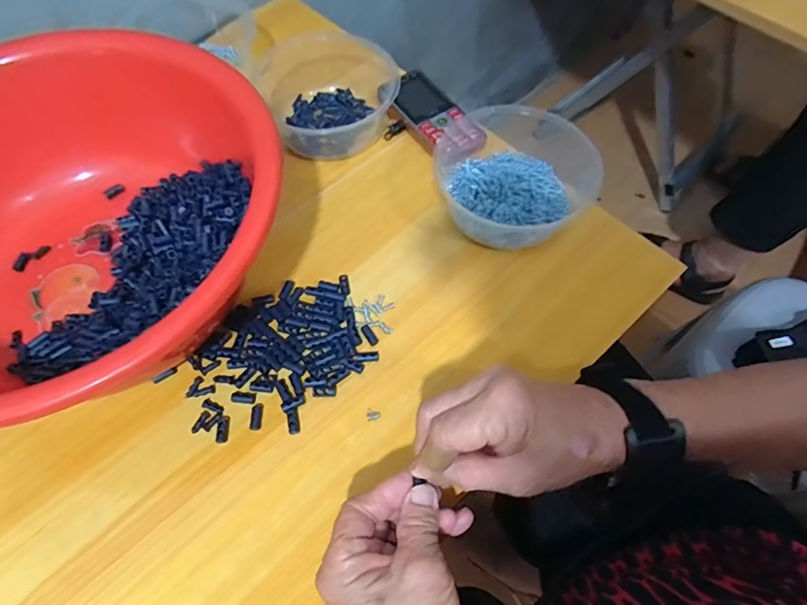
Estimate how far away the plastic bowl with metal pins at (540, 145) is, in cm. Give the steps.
Edge pixels: (434, 173), (603, 173)
Physical size across the line of sight ≈ 15.8 cm
Apparent size = 603 − 434 = 169 px
Focal length ≈ 480 px
Distance = focal length × physical size / apparent size = 480 × 15.8 / 169 = 44.9 cm
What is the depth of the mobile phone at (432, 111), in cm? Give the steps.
Edge pixels: (401, 75), (453, 123)
Physical size across the line of sight ≈ 7.5 cm
Apparent size = √((453 − 401)² + (123 − 75)²) = 71 px
Distance = focal length × physical size / apparent size = 480 × 7.5 / 71 = 50.7 cm
